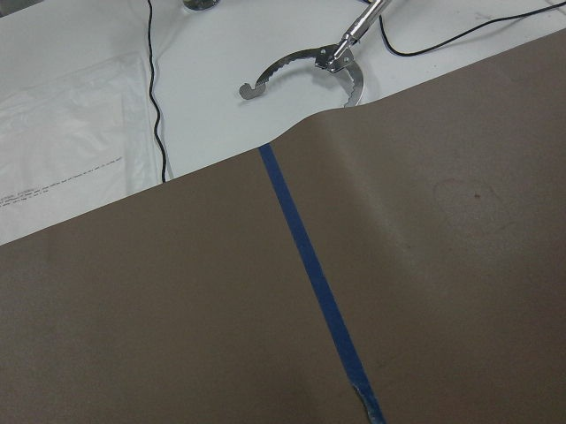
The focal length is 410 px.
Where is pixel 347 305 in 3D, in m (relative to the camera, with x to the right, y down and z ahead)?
(0.040, 0.057, 0.258)

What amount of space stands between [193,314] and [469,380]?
17.1cm

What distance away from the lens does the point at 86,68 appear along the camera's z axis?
0.647m

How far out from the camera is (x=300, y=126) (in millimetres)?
339

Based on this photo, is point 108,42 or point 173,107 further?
point 108,42

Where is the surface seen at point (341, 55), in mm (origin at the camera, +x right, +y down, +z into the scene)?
(73, -198, 512)

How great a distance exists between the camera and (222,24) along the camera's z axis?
637 mm

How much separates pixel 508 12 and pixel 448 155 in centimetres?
35.4

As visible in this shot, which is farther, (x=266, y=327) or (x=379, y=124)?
(x=379, y=124)

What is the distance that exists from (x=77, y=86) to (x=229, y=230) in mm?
469

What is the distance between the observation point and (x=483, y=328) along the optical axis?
234 mm

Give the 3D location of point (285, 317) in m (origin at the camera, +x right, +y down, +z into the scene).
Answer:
(0.001, 0.066, 0.262)

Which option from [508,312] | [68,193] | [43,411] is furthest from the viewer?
[68,193]

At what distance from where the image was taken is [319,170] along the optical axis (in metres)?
0.316

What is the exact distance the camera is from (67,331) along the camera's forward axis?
290mm

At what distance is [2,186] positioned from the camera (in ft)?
1.773

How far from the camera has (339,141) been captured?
325 mm

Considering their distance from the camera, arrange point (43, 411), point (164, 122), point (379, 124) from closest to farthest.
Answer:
1. point (43, 411)
2. point (379, 124)
3. point (164, 122)

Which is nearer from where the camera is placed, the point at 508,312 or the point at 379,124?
the point at 508,312

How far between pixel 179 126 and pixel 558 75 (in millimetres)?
413

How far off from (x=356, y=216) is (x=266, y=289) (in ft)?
0.265

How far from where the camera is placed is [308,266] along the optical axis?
277 millimetres

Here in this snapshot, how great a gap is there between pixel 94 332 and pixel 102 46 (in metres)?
0.552
